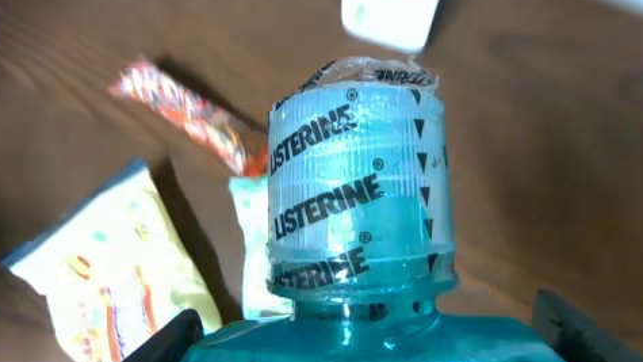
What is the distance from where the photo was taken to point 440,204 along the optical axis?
80mm

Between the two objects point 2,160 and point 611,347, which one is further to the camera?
point 2,160

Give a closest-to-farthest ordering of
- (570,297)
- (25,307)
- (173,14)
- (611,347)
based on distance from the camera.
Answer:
1. (611,347)
2. (570,297)
3. (25,307)
4. (173,14)

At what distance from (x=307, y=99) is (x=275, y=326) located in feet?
0.135

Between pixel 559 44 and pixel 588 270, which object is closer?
pixel 588 270

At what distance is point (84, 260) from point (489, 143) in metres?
0.369

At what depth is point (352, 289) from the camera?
0.239 feet

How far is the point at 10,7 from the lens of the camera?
0.492 metres

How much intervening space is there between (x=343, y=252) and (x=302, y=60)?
393mm

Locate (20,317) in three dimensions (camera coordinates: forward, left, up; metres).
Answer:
(0.403, 0.262, -0.120)

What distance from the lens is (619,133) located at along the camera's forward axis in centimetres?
39.2

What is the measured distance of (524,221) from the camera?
38.1 centimetres

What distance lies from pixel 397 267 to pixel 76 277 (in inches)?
14.85

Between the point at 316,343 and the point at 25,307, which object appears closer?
the point at 316,343

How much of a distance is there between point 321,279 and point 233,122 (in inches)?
13.83

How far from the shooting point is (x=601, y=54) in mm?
413

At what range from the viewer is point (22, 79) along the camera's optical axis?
0.467 m

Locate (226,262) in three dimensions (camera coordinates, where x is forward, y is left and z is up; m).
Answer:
(0.397, 0.083, -0.072)

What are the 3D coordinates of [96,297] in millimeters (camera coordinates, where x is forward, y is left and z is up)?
(372, 183, -95)

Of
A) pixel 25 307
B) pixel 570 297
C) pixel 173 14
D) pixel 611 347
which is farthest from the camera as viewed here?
pixel 173 14

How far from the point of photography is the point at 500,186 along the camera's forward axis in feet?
1.282

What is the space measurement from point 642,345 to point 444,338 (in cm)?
38.5

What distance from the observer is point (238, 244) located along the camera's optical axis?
0.400 meters
